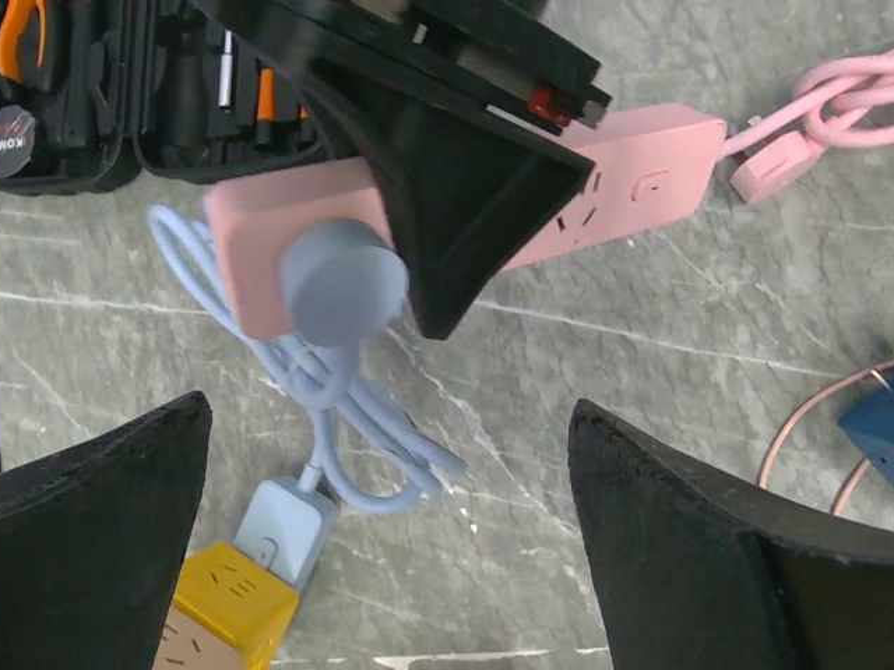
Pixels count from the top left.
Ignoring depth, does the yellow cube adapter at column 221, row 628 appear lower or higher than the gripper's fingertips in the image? Lower.
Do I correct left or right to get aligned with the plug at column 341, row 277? Left.
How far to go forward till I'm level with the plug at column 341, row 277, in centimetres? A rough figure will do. 4 cm.
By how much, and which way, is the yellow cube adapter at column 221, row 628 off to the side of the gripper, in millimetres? Left: 82 mm.
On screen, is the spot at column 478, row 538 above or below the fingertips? Below.
